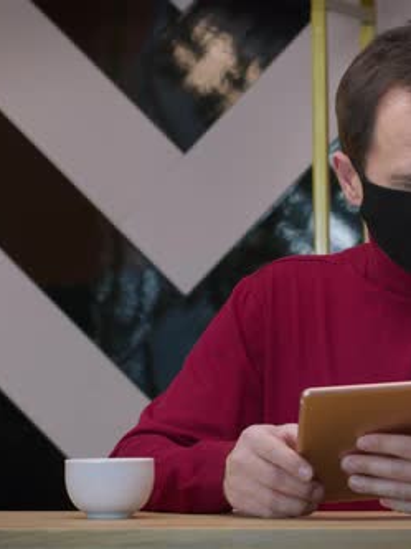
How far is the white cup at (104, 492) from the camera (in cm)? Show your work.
Edge pixels: (64, 482), (154, 482)
Actual span ≈ 9.2 cm
Span in pixels = 154 − 64 = 90 px
Focal length ≈ 2710 px
Distance = focal length × actual span / span in pixels = 2710 × 9.2 / 90 = 277.0 cm
